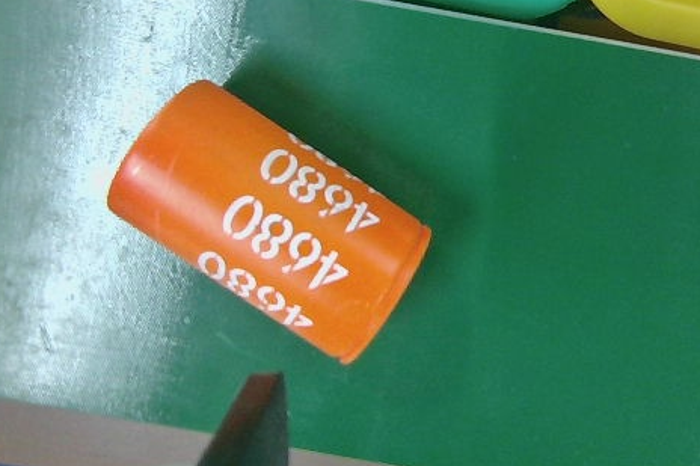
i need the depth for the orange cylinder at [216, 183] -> 0.18 m.
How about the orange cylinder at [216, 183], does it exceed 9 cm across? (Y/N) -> N.
